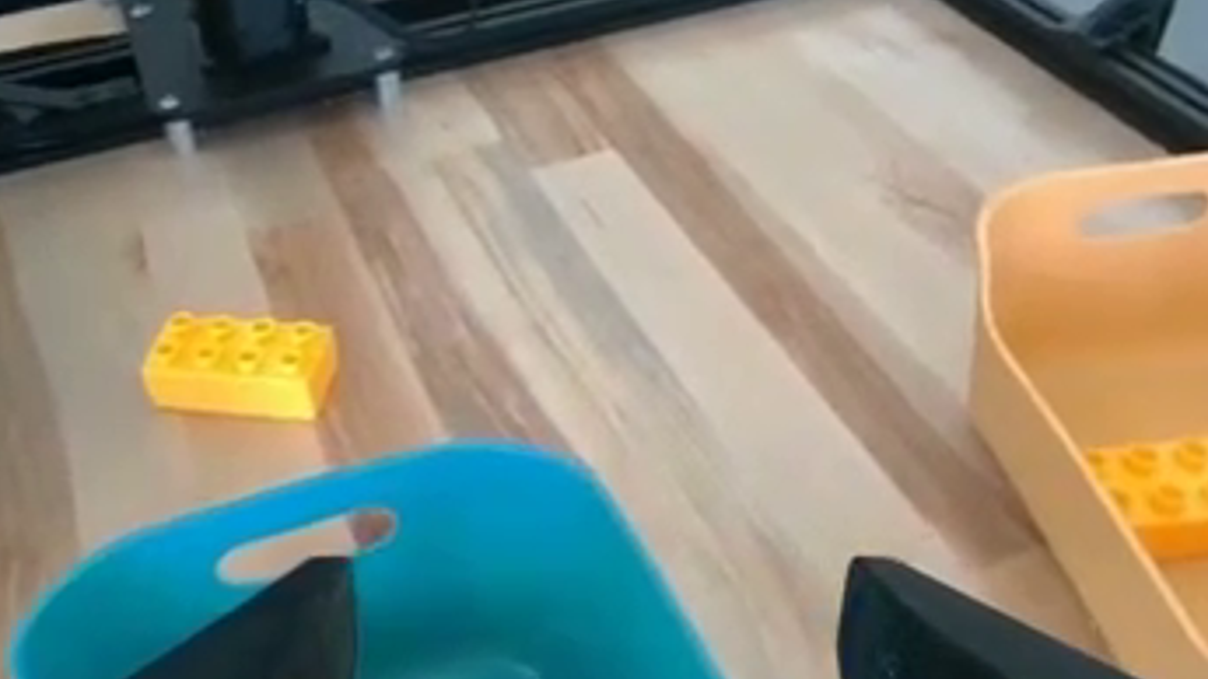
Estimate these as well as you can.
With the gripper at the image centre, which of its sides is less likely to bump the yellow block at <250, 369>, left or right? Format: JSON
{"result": "right"}
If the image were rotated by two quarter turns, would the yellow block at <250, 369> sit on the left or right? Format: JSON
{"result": "right"}
